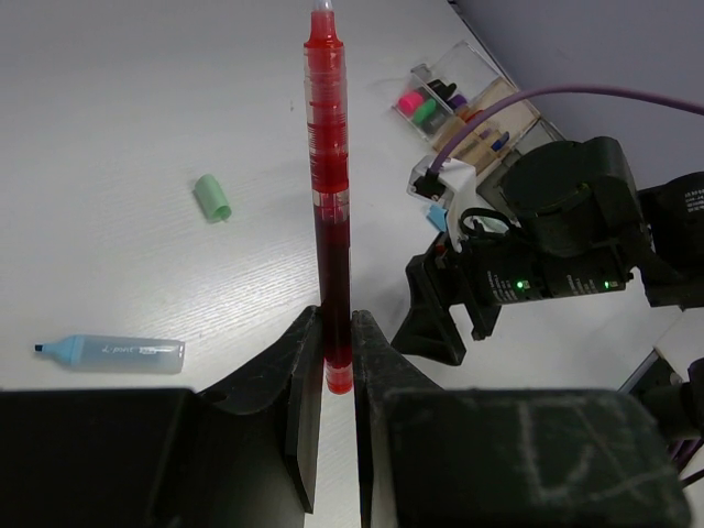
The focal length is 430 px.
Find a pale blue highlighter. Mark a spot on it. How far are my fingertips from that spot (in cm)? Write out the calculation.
Where the fingertips would meet: at (338, 317), depth ≈ 14.9 cm
Pale blue highlighter: at (110, 352), depth ≈ 32.1 cm
Ahead = object depth - fingertip depth = 32.1 - 14.9 = 17.2 cm
Right of the fingertips ≈ -17.8 cm
Down from the fingertips ≈ 4.6 cm
Distance = √(ahead² + right² + down²) = √(17.2² + (-17.8)² + 4.6²) = 25.2 cm
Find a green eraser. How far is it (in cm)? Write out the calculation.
Position in the image: (212, 197)
Edge pixels: (200, 177), (222, 221)
Apparent size = √((222 - 200)² + (221 - 177)²) = 49 px
Actual size ≈ 4.5 cm
Depth = focal length × actual size / apparent size = 430 × 4.5 / 49 = 39.5 cm
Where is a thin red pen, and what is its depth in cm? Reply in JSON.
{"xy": [328, 198], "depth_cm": 10.4}
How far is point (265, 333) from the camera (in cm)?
38.9
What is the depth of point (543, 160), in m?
0.270
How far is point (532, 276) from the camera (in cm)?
31.4
